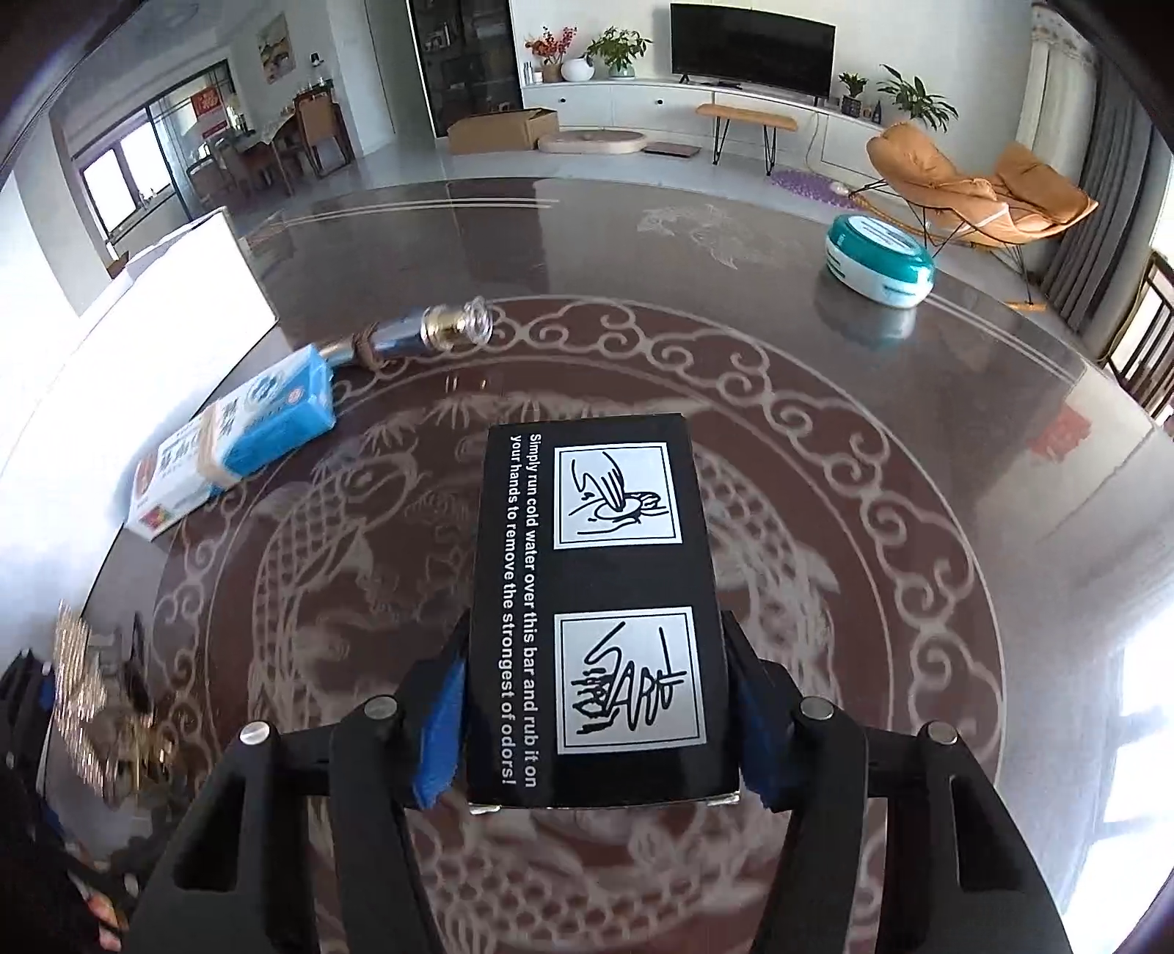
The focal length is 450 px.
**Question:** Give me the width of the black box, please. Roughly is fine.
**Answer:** 53 millimeters

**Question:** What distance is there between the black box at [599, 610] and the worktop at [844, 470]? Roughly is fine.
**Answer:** 115 millimeters

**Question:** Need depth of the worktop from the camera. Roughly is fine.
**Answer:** 150 millimeters

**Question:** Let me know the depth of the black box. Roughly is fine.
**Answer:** 93 millimeters

